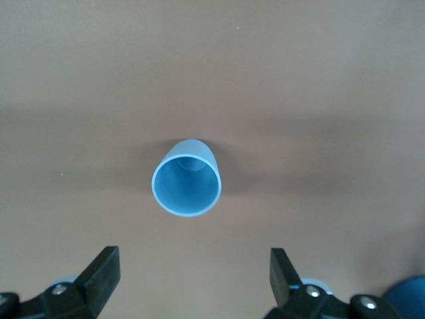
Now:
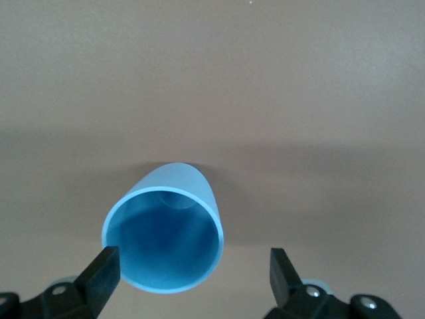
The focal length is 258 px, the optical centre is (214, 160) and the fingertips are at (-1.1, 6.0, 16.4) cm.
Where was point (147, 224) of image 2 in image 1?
[173, 180]
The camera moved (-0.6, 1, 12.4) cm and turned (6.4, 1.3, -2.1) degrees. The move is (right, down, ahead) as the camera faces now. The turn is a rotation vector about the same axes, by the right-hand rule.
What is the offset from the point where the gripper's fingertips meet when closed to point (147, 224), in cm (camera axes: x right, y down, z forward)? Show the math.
Match in image 1: (173, 180)
Lens distortion: small, but the shift is too small to rely on once the turn is undone
Depth by eye ≈ 22.5 cm
Right of the camera = (x - centre x) · depth / focal length = (147 - 214) · 22.5 / 258 = -5.8 cm
Down from the camera = (y - centre y) · depth / focal length = (224 - 160) · 22.5 / 258 = 5.6 cm
Offset = (right, down, depth) - fingertips = (-5.8, 5.6, 22.5) - (-1.1, 6.0, 16.4) = (-4.7, -0.4, 6.1) cm
Between the fingers? no
